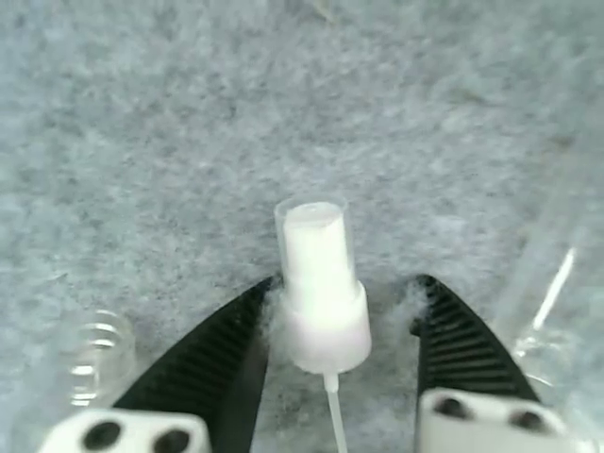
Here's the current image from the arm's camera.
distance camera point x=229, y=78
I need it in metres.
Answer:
0.094 m
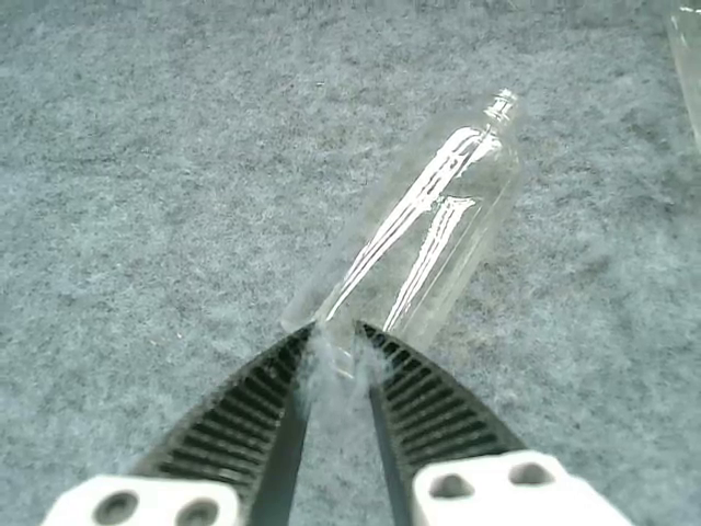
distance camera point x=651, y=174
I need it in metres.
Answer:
0.184 m
